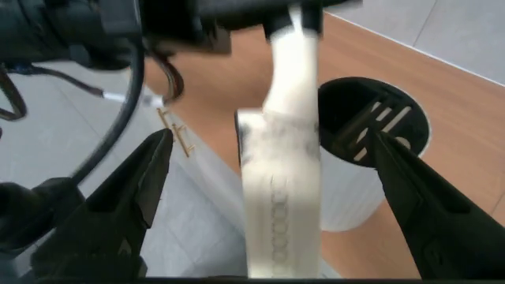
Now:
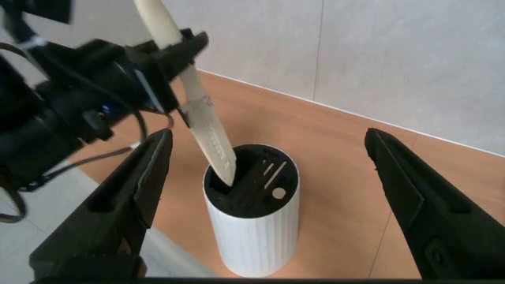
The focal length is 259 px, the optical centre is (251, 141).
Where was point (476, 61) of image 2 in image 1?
out of view
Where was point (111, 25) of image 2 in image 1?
out of view
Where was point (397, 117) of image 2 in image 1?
out of view
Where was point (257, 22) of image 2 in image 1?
out of view
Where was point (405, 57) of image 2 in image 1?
out of view
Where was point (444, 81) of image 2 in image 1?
out of view
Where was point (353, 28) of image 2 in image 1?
out of view
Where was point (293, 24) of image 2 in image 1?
out of view
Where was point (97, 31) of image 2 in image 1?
out of view
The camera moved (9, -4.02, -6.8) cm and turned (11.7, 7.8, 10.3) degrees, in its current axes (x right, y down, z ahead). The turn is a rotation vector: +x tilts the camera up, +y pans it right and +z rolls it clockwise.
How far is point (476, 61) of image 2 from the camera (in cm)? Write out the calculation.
In image 1: out of view, so can't triangulate
Estimated depth ≈ 50.2 cm
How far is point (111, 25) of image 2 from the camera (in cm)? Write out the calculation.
In image 1: out of view, so can't triangulate
Estimated depth ≈ 94.8 cm
